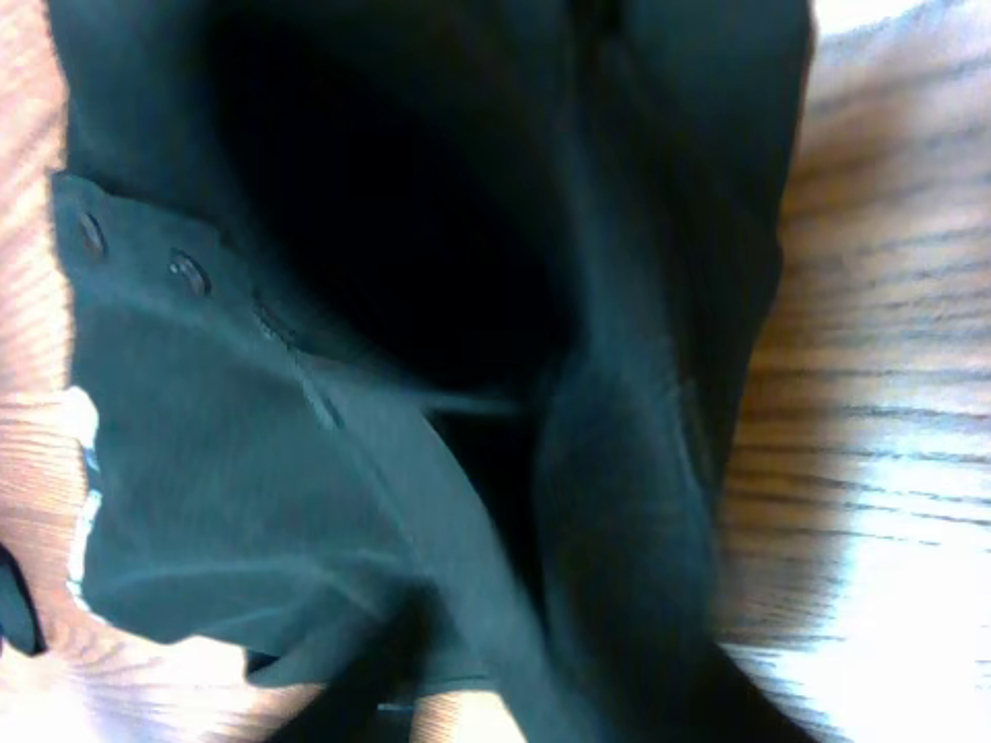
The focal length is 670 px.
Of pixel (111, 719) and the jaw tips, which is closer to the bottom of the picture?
pixel (111, 719)
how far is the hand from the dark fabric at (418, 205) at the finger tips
3in
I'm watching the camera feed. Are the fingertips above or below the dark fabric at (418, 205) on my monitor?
below
